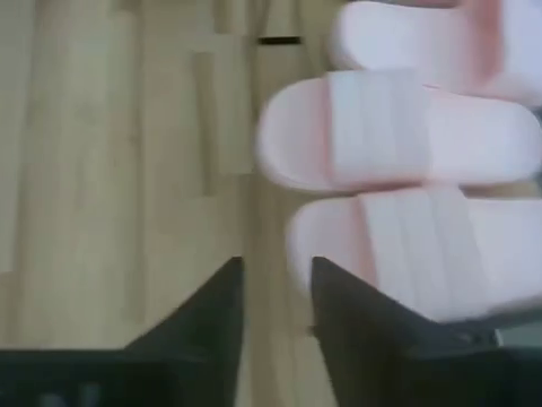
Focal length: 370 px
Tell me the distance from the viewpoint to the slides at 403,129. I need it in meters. 0.271 metres
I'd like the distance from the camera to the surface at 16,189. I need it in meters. 0.394 metres
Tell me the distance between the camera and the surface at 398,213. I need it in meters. 0.258 metres
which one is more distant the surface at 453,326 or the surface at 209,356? the surface at 453,326
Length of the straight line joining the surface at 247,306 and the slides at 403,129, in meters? 0.255 metres
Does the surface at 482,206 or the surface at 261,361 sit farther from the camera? the surface at 261,361
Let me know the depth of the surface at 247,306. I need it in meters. 0.414 metres
